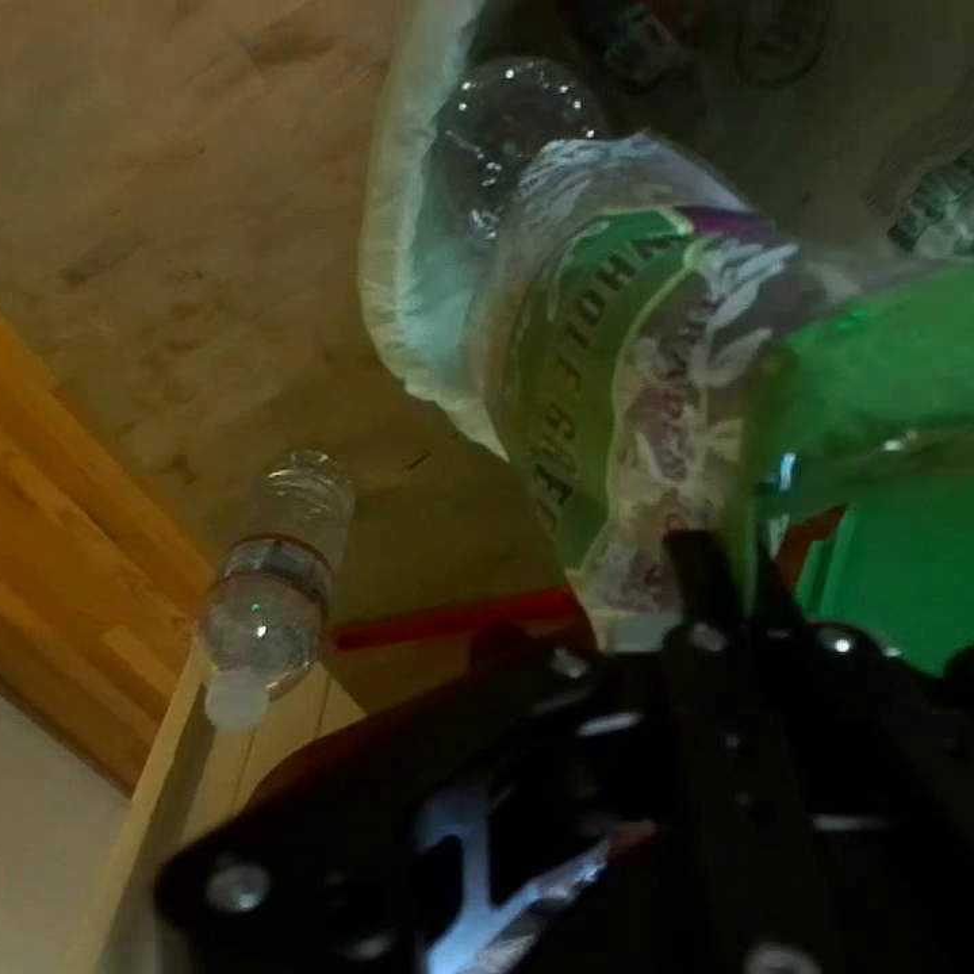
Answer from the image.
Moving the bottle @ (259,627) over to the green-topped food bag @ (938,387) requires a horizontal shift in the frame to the right.
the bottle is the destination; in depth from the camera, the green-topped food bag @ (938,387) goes farther
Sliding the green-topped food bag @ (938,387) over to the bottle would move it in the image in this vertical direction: down.
